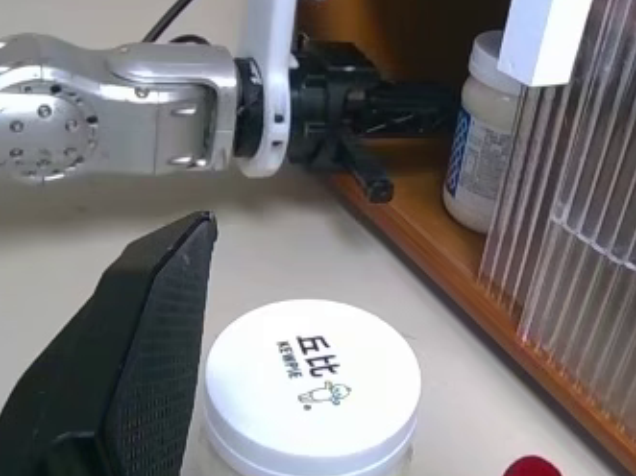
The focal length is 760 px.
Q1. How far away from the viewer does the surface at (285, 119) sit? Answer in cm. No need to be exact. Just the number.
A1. 33

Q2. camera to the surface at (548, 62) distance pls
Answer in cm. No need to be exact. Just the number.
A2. 24

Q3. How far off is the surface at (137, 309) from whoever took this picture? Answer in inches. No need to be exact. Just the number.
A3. 3

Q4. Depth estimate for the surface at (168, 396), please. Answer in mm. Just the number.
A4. 88

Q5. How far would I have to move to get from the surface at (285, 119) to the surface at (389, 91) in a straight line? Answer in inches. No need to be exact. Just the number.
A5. 2

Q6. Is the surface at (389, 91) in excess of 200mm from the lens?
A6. yes

